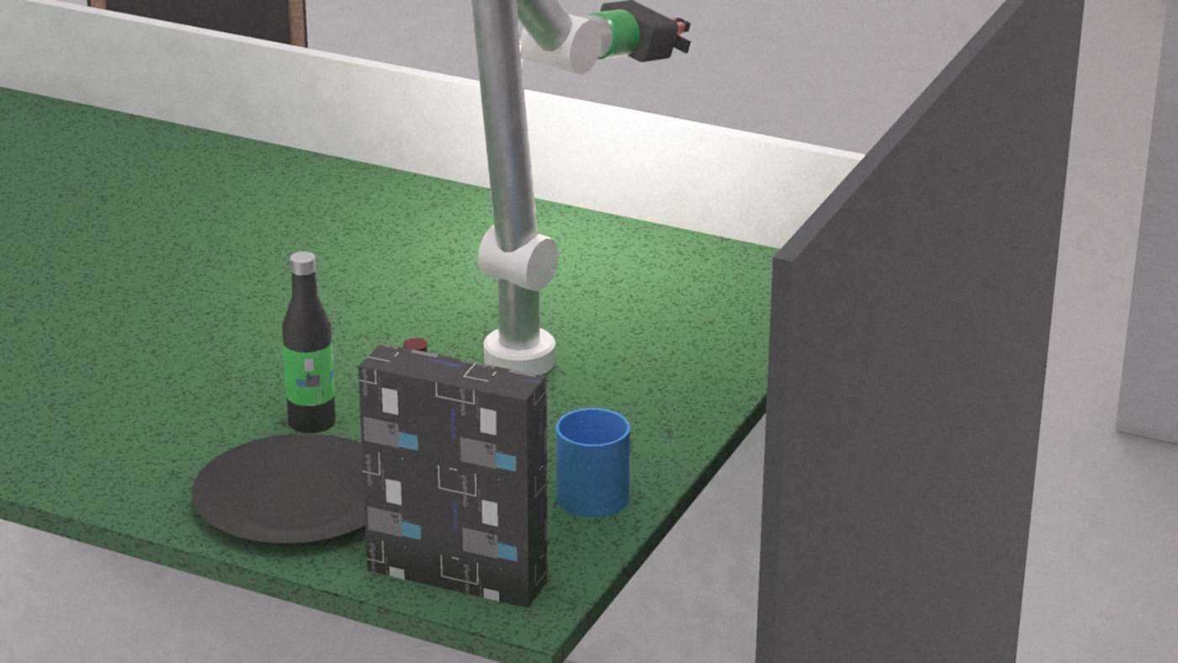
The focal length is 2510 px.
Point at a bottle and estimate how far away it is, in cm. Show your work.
Pixel: (308, 352)
Edges: (283, 343), (331, 341)
Span in the image = sqrt((331 - 283)^2 + (343 - 341)^2) = 48 px
Real span ≈ 5.9 cm
Distance = focal length * real span / span in the image = 2510 * 5.9 / 48 = 308.5 cm
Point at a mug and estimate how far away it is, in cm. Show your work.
Pixel: (592, 463)
Edges: (593, 408), (593, 517)
Span in the image = 517 - 408 = 109 px
Real span ≈ 13.2 cm
Distance = focal length * real span / span in the image = 2510 * 13.2 / 109 = 304.0 cm
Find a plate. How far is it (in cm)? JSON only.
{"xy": [284, 489], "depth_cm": 300.3}
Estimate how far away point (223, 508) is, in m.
2.95
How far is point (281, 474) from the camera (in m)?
3.03
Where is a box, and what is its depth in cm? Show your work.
Pixel: (454, 473)
Edges: (362, 476), (546, 475)
Span in the image = sqrt((546 - 362)^2 + (476 - 475)^2) = 184 px
Real span ≈ 21.1 cm
Distance = focal length * real span / span in the image = 2510 * 21.1 / 184 = 287.8 cm
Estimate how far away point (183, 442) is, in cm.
310.4
